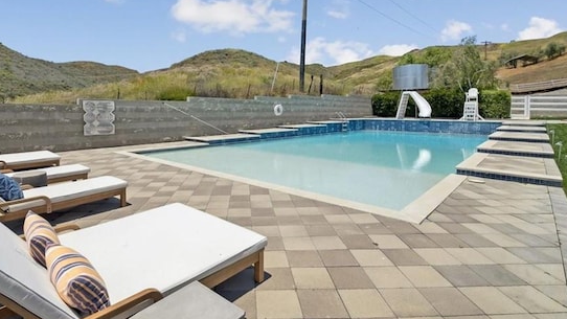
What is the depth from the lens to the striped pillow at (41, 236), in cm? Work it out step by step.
Opposite edges: (23, 222), (60, 244)
Real size across the view ≈ 24.1 cm
Apparent size = √((60 − 23)² + (244 − 222)²) = 43 px
Focal length ≈ 310 px
Depth = focal length × real size ÷ apparent size = 310 × 24.1 ÷ 43 = 173.7 cm
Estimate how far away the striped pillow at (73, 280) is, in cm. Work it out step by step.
Opposite edges: (54, 245), (96, 312)
Real size across the view ≈ 36.2 cm
Apparent size = √((96 − 54)² + (312 − 245)²) = 79 px
Depth = focal length × real size ÷ apparent size = 310 × 36.2 ÷ 79 = 142.1 cm
